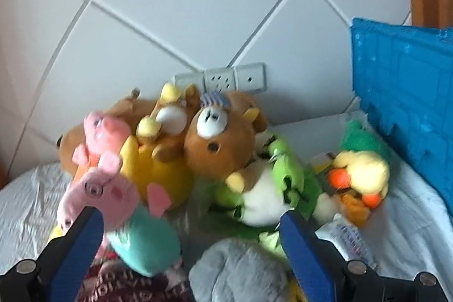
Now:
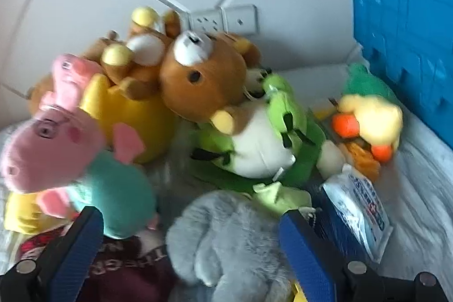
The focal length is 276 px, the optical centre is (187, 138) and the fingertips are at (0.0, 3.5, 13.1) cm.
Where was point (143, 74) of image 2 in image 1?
[170, 141]
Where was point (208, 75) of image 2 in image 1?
[224, 145]
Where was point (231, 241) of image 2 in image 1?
[241, 278]
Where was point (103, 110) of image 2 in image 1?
[135, 169]
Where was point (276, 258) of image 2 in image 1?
[275, 290]
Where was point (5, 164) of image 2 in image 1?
[62, 216]
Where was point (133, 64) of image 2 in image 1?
[162, 133]
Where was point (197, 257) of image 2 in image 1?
[214, 290]
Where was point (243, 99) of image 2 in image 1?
[252, 161]
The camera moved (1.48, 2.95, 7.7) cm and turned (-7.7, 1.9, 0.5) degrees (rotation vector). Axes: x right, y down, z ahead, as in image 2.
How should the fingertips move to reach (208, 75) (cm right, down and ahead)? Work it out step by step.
In image 1: (224, 145)
Lens distortion: small
With the camera's turn undone = (224, 145) rotated by (7.7, -1.9, -0.5) degrees = (215, 108)
Disparity in y = 108 - 75 = 33 px
Pixels from centre = 108 - 138 = -30 px
Depth = (focal length · move down - pixels from centre · move ahead) / disparity = (276 · 2.95 - (-30) · 7.7) / 33 = (814.2 - (-231)) / 33 = 1045.2 / 33 = 31.7 cm
Right of the camera = (x - centre x) · depth / focal length = (208 - 187) · 31.7 / 276 = 2.4 cm
Down from the camera = (y - centre y) · depth / focal length = (75 - 138) · 31.7 / 276 = -7.2 cm
Offset = (right, down, depth) - fingertips = (2.4, -7.2, 31.7) - (0.0, 3.5, 13.1) = (2.4, -10.7, 18.6) cm
Would closing now pinch that exact spot? no
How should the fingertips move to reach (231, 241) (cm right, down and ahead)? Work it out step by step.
In image 1: (241, 278)
Lens distortion: too large to triangulate
Depth by eye ≈ 23.6 cm
Right of the camera ≈ 4.0 cm
Down from the camera ≈ 9.4 cm
Offset = (right, down, depth) - fingertips = (4.0, 9.4, 23.6) - (0.0, 3.5, 13.1) = (4.0, 5.9, 10.5) cm
Would closing now pinch that exact spot? no
